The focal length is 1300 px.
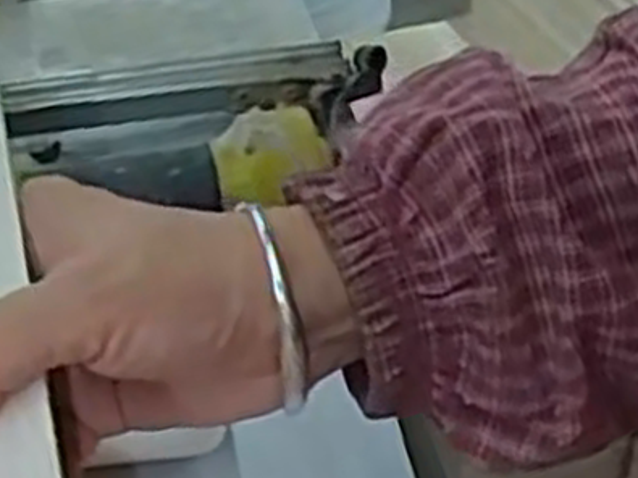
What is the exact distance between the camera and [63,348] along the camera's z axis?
0.312 m

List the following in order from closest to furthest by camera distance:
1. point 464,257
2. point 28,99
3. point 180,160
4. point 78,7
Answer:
1. point 464,257
2. point 180,160
3. point 28,99
4. point 78,7

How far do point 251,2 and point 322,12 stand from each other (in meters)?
0.737

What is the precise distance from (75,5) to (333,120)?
0.219m

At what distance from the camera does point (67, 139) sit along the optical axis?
1.985 ft

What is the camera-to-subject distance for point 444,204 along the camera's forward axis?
32.9 cm

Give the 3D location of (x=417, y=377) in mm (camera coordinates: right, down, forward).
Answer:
(26, 37, 342)

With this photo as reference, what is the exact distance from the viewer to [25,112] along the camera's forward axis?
1.949 feet

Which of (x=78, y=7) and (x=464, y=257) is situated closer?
(x=464, y=257)

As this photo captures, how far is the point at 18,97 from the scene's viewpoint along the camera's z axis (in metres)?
0.590

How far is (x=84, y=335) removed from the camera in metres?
0.311

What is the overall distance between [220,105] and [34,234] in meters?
0.284

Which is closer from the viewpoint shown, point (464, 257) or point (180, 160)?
point (464, 257)

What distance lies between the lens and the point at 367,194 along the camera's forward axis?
1.105 ft

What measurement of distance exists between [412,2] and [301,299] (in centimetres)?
181.3

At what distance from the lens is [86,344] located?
31.4cm

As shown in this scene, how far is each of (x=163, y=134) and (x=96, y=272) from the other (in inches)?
12.32

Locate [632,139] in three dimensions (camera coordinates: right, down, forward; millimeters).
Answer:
(80, -25, 330)

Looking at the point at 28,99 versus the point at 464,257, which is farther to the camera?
the point at 28,99

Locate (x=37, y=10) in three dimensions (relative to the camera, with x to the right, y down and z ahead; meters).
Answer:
(-0.158, -0.128, 0.737)

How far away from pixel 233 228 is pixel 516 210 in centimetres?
7.4

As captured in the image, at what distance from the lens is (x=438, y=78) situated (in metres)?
0.347

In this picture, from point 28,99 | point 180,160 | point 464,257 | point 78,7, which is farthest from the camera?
point 78,7
